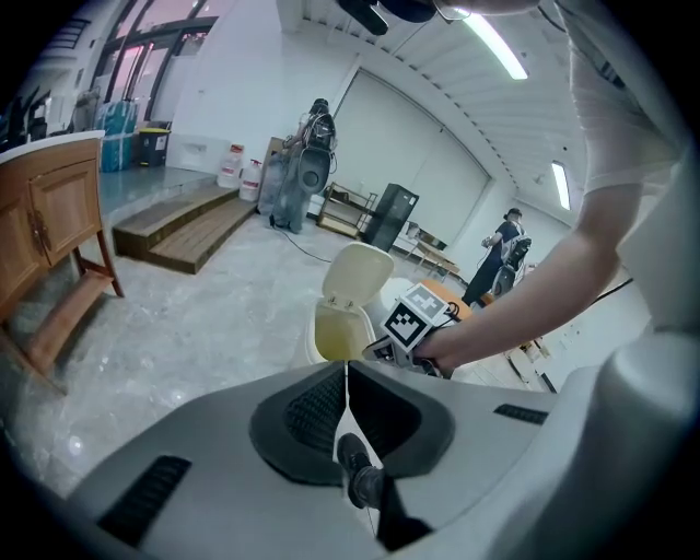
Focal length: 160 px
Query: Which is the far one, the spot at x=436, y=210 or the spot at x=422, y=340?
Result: The spot at x=436, y=210
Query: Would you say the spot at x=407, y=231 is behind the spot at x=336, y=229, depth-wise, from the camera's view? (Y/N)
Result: Y
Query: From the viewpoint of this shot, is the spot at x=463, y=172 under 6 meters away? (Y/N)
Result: Y
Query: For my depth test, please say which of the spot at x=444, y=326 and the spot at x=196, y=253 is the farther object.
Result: The spot at x=196, y=253
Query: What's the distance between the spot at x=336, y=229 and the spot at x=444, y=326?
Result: 2.52 meters
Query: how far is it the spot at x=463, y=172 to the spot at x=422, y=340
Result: 4.14 meters
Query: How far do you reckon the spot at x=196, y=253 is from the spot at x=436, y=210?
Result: 3.91 meters
